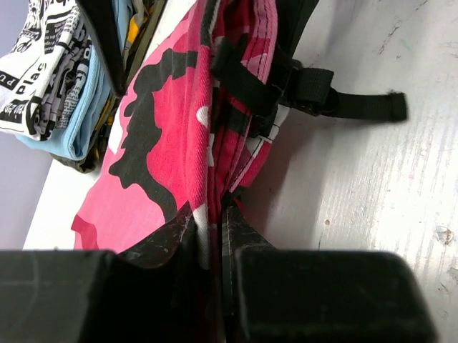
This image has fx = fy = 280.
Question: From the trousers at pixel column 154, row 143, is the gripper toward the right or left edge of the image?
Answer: right

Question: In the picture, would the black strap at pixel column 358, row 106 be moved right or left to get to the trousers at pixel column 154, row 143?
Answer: left

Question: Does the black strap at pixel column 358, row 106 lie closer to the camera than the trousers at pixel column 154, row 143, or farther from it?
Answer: closer

